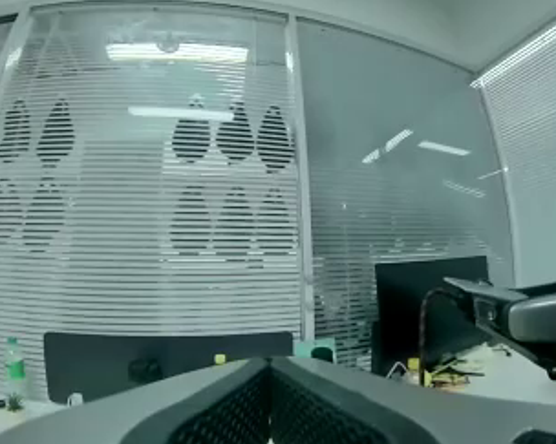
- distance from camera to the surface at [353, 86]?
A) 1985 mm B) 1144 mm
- B)
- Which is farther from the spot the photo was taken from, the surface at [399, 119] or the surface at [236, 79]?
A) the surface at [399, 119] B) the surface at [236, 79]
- A)
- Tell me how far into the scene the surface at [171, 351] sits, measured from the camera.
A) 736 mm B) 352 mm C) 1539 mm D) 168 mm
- A)
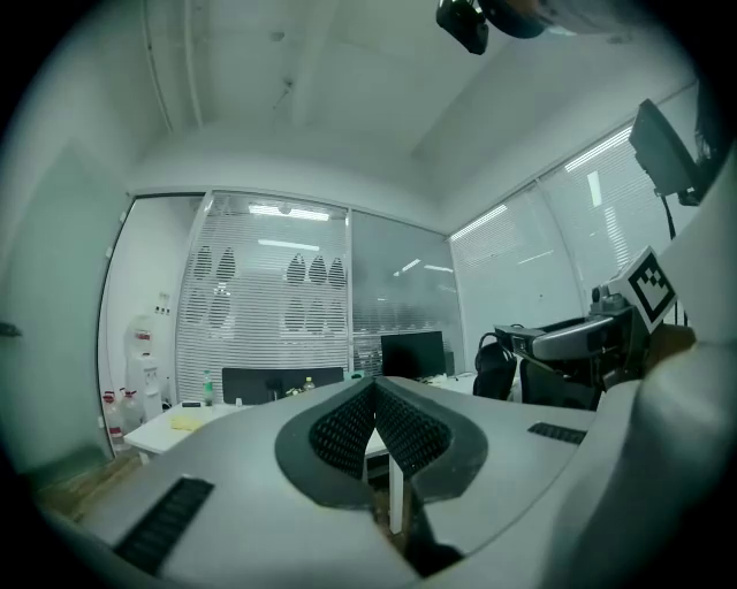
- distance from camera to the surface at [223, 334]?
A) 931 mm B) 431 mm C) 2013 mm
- A)
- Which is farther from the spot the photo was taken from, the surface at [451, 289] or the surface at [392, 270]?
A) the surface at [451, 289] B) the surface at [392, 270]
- A)
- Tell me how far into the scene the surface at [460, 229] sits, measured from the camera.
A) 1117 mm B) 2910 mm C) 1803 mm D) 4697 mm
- C)
